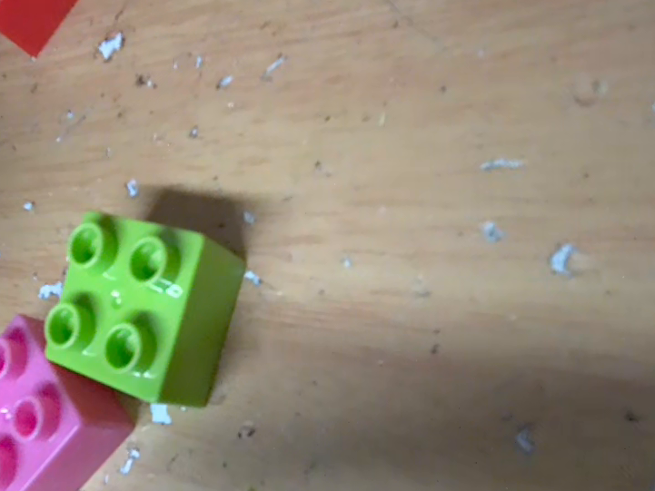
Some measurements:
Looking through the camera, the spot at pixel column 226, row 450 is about 0.121m away.
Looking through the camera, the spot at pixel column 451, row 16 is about 0.132m away.
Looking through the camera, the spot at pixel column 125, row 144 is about 0.149m away.
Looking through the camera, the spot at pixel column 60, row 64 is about 0.165m away.
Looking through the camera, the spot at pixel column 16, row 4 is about 0.156m away.
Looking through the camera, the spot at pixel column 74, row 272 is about 0.120m away.
